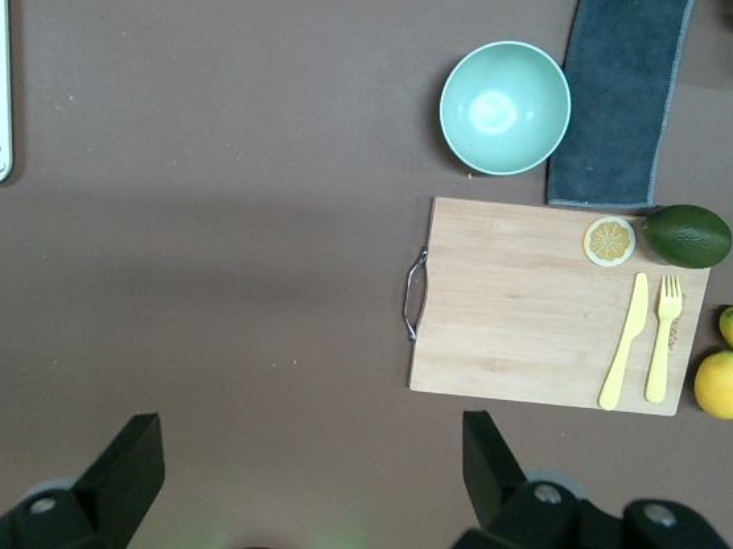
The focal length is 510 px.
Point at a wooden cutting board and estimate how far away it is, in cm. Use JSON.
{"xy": [522, 318], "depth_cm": 60.1}
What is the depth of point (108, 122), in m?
0.577
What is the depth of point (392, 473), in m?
0.650
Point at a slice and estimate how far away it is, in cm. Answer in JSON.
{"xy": [610, 238], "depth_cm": 57.9}
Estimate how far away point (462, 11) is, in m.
0.550
